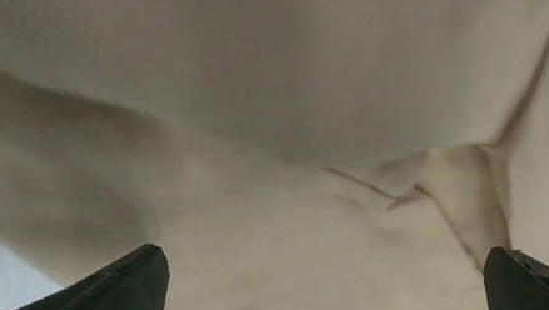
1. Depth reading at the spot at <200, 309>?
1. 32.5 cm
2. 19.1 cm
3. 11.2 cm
2. 19.1 cm
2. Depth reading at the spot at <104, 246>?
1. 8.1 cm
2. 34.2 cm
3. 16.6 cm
3. 16.6 cm
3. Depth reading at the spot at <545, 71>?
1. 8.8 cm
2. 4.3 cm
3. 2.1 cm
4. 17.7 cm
4. 17.7 cm
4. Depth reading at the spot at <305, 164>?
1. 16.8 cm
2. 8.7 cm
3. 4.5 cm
1. 16.8 cm
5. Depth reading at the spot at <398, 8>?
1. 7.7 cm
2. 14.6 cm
2. 14.6 cm
